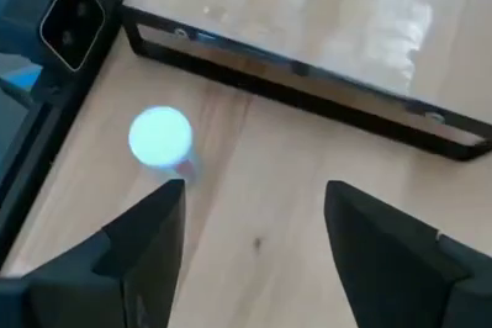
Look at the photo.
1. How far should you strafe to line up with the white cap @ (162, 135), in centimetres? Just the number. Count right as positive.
-3.4
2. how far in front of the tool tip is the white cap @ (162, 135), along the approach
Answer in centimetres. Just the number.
6.2
